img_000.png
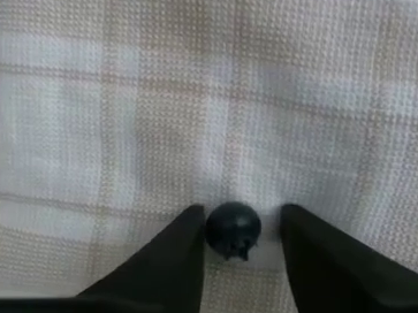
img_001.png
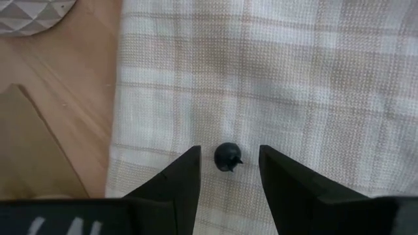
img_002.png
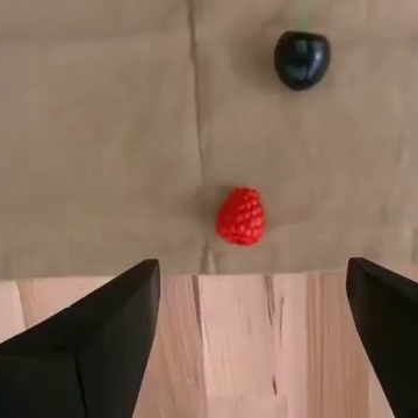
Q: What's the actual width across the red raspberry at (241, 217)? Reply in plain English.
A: Around 2.2 centimeters across.
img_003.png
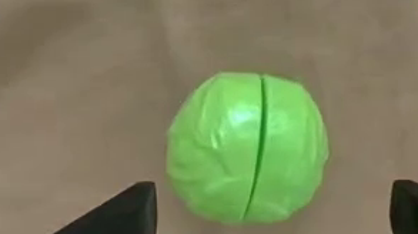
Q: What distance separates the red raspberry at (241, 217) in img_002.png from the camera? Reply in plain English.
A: 17.4 centimeters from the camera.
